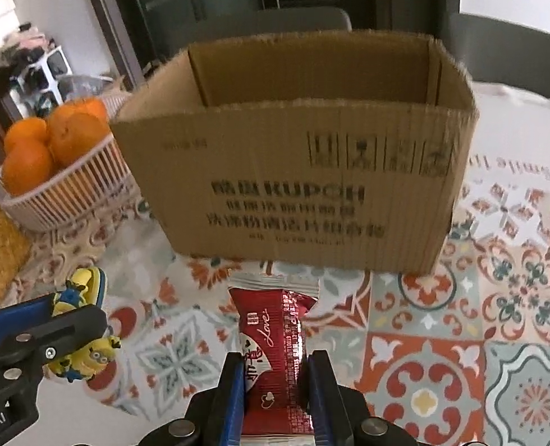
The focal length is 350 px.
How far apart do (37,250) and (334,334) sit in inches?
15.15

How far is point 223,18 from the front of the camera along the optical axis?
0.594 m

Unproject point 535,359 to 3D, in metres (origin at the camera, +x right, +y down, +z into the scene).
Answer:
(0.201, 0.096, 0.194)

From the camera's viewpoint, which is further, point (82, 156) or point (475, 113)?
point (82, 156)

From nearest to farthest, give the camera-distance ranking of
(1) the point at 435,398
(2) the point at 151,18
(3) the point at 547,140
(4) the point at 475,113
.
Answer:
(4) the point at 475,113, (1) the point at 435,398, (3) the point at 547,140, (2) the point at 151,18

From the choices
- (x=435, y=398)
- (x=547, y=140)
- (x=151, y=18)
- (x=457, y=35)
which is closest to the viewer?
(x=435, y=398)

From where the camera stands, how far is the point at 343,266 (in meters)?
0.276

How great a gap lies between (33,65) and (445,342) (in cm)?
192.7

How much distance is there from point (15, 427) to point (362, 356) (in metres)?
0.216

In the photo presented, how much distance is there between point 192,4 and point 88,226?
141.5 centimetres

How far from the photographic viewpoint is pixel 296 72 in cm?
30.4

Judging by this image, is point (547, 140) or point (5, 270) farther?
point (547, 140)

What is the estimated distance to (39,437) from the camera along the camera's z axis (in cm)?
20.7

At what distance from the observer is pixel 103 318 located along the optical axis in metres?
0.143

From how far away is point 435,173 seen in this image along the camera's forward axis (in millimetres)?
185

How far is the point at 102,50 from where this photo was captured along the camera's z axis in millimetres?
1459

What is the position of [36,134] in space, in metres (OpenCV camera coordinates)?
(-0.367, -0.152, 0.436)

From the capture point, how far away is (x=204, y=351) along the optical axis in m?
0.250

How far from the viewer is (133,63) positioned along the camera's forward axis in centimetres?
155.8

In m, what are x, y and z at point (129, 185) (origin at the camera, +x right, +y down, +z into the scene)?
(-0.190, -0.054, 0.427)

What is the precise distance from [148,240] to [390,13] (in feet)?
5.001

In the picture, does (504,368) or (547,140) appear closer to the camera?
(504,368)
